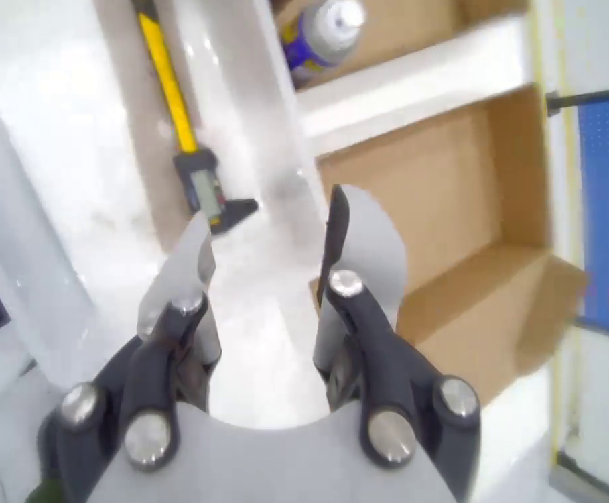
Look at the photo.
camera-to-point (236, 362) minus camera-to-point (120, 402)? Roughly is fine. approx. 0.26 meters
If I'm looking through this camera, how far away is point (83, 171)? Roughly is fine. approx. 0.23 meters
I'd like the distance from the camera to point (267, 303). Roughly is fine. approx. 0.33 meters
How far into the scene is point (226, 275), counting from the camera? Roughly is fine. approx. 0.31 meters
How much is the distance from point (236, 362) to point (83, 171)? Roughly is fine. approx. 0.23 meters
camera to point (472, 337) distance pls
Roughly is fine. approx. 0.41 meters
